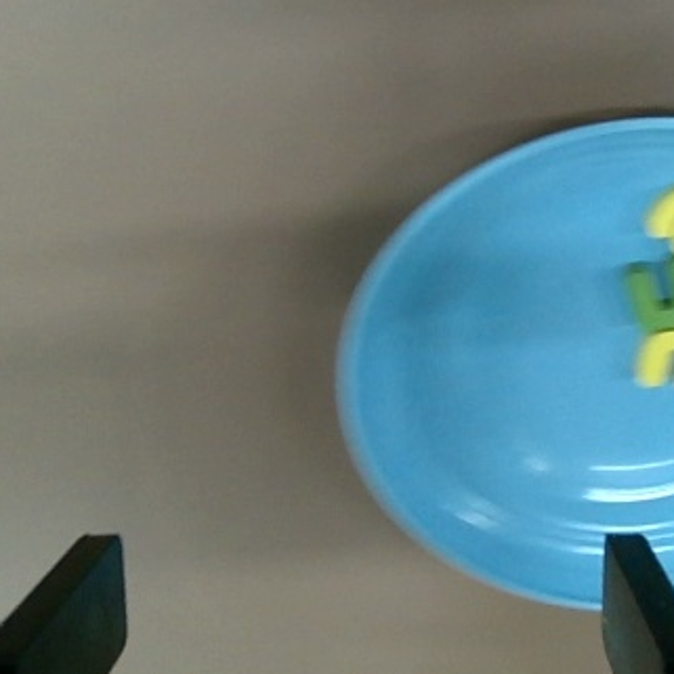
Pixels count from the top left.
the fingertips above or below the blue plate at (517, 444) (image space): below
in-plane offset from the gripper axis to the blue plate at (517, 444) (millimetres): right: 47, down: 23
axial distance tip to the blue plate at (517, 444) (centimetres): 13
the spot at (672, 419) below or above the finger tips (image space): above
